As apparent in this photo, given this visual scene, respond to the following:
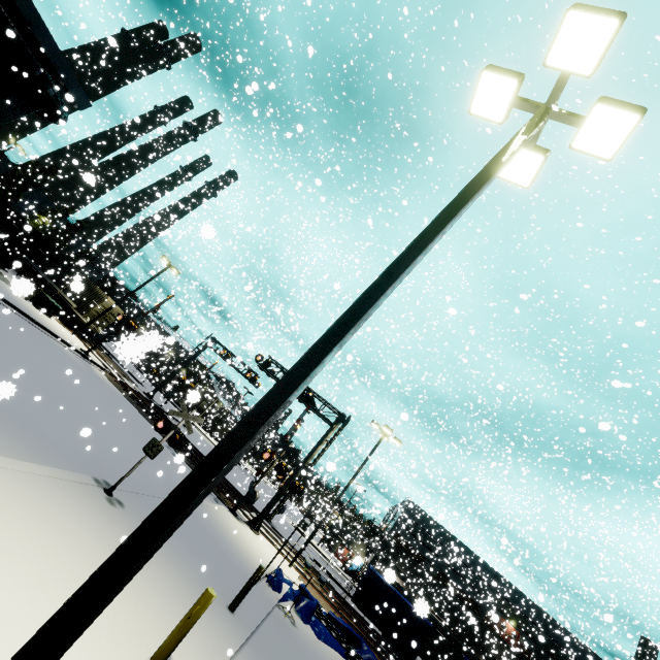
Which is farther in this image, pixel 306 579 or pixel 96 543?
pixel 306 579

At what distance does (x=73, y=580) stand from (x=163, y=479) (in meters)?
10.6

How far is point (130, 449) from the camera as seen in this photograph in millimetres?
14523

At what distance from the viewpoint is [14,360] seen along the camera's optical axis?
12219 millimetres

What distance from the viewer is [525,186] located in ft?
20.4

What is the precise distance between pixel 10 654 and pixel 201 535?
8.88 meters

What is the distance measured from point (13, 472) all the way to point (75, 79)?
2219cm

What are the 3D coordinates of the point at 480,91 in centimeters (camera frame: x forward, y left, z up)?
(566, -257, 409)

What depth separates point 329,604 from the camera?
18.9 m

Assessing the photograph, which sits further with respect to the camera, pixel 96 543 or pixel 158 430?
pixel 158 430

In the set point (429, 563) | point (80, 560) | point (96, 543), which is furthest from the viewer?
point (429, 563)

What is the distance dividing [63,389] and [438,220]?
16.6m

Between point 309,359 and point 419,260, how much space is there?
5.78ft

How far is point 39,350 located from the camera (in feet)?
53.3

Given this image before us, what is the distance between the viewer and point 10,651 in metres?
3.54

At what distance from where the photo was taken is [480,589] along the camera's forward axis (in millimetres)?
50969

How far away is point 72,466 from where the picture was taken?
8898mm

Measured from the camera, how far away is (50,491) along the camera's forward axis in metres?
6.55

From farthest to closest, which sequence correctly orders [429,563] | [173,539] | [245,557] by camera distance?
[429,563] → [245,557] → [173,539]

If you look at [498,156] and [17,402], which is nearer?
[498,156]

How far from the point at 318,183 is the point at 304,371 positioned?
5.41m

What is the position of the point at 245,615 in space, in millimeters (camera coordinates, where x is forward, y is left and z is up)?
(9000, 2292, -7777)

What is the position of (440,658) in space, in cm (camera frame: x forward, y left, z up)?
(2564, -861, -2552)
